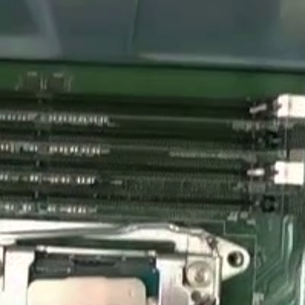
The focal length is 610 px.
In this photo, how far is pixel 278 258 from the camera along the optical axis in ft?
0.676

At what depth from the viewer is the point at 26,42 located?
187mm

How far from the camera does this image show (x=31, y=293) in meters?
0.191

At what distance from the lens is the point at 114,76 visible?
205mm

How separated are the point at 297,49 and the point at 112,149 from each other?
0.065m

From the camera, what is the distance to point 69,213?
20.1cm

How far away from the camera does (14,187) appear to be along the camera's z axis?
7.86 inches

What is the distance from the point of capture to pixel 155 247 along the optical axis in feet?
0.653

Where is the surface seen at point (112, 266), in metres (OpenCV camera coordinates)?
(-0.013, 0.037, 0.197)

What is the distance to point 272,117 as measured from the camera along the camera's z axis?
0.197m

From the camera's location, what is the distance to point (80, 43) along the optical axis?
0.607 feet

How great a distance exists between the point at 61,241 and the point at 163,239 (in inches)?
1.31

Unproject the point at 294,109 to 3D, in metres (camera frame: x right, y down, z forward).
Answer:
(0.043, -0.013, 0.192)

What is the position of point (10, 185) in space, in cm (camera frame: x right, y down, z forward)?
(-4.8, 1.1, 20.0)

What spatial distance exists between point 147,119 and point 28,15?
0.059 m

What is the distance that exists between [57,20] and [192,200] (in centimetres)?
7.5

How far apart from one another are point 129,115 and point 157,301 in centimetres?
6.2
